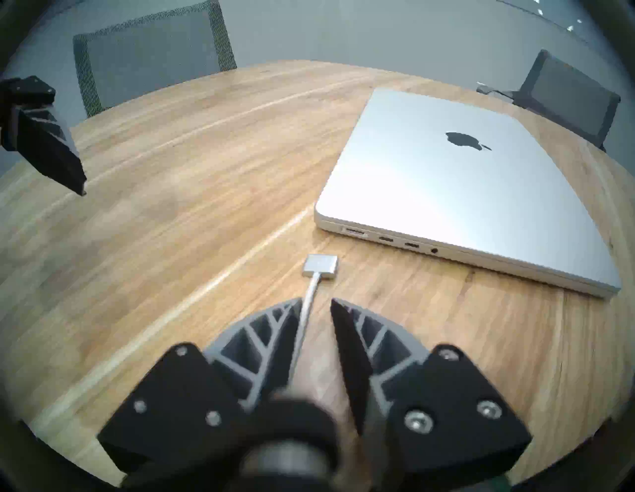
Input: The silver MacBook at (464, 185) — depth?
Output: approximately 167 millimetres
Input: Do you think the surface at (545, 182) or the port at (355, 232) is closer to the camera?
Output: the port at (355, 232)
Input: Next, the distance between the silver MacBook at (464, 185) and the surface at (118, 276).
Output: approximately 237 millimetres
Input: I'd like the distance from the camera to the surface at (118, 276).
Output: approximately 128 millimetres
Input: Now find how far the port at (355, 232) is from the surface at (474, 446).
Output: approximately 115 millimetres
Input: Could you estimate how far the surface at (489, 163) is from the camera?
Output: approximately 192 millimetres
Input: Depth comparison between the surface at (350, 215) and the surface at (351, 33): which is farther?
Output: the surface at (351, 33)
